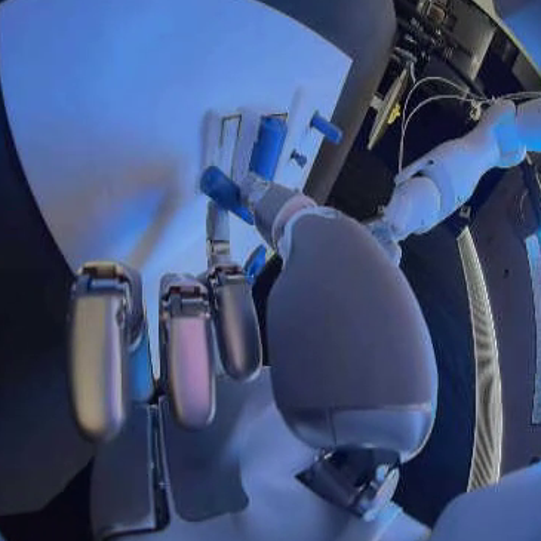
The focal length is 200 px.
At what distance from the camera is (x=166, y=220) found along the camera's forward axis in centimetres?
14.0

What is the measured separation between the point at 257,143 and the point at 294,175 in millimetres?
172

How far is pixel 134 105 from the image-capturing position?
0.239 feet

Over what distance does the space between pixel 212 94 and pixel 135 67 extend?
0.06m

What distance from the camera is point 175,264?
0.595ft

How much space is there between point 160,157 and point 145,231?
46 millimetres

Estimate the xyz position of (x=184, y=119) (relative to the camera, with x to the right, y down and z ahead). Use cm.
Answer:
(-5.4, -7.5, 10.4)

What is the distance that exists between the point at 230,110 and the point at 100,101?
9.4 centimetres

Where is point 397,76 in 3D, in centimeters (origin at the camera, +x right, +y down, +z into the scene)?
(93.4, -108.7, 99.3)

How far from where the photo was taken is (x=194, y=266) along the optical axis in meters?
0.21

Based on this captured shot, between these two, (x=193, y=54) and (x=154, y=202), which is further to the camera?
(x=154, y=202)

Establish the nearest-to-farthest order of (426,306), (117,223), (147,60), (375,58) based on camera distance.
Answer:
(147,60) → (117,223) → (375,58) → (426,306)

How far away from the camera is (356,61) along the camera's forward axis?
10.12 inches

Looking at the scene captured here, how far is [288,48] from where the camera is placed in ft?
0.43

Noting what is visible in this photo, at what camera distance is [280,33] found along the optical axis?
11.5 cm

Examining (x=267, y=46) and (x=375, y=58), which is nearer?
(x=267, y=46)

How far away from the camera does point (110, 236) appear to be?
0.10 m

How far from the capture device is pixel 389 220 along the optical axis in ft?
1.13

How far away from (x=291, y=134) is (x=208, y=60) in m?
0.15

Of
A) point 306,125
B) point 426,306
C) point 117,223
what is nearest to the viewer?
point 117,223

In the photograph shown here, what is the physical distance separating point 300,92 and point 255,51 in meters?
0.09

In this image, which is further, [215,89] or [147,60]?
[215,89]

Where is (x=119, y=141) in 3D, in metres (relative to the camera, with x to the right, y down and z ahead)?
(-0.079, -0.053, 0.077)
